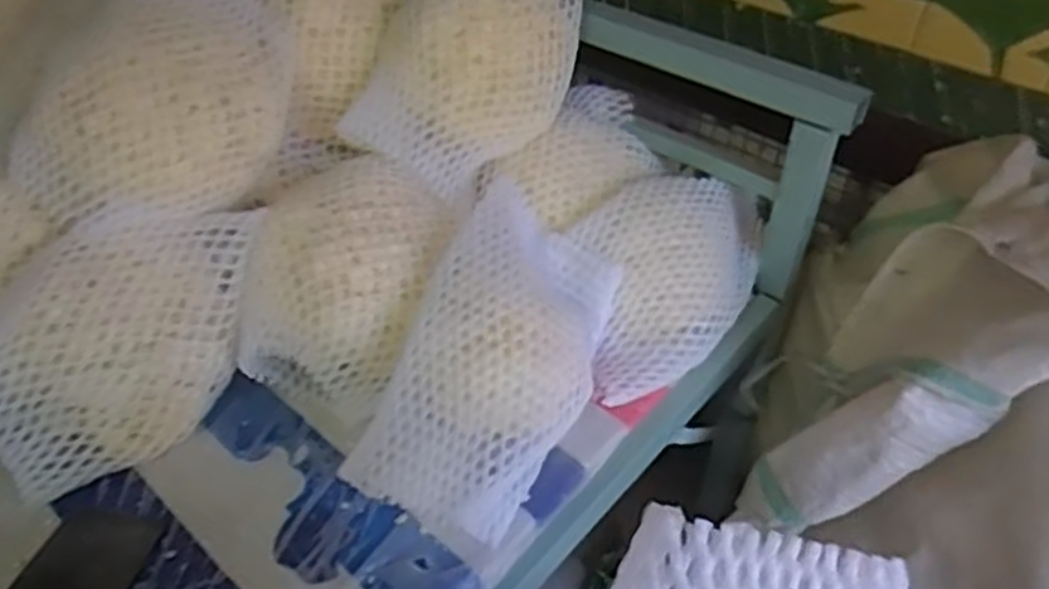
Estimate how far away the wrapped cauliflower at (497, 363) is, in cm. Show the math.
Endpoints: (565, 239), (424, 525)
Actual size: about 24.5 cm
Size in the image = sqrt((565 - 424)^2 + (525 - 239)^2) = 319 px
Focal length: about 860 px
Depth = focal length * actual size / size in the image = 860 * 24.5 / 319 = 66.1 cm
